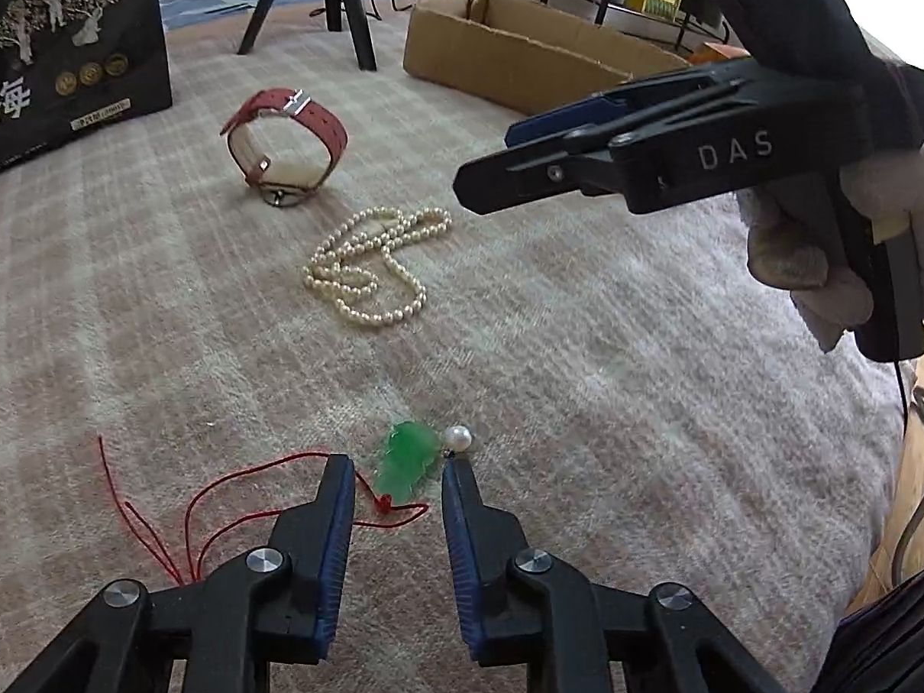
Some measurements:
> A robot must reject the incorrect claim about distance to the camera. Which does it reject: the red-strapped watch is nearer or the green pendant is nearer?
the red-strapped watch is nearer
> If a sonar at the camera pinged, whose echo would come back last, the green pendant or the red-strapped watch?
the red-strapped watch
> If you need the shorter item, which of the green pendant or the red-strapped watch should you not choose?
the red-strapped watch
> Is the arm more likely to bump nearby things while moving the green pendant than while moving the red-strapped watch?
no
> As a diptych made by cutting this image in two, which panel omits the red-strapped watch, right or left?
right
